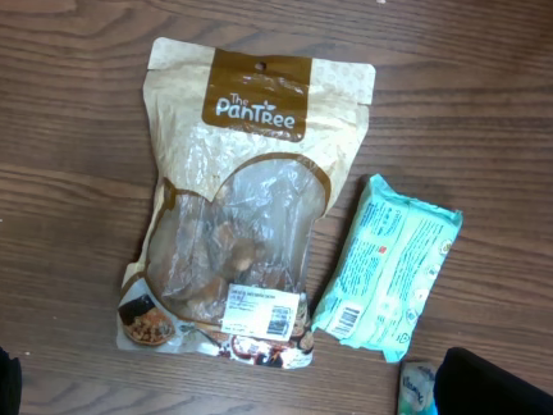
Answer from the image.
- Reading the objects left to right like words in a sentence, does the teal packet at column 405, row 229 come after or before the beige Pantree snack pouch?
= after
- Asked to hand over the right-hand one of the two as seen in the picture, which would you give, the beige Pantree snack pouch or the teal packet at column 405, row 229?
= the teal packet
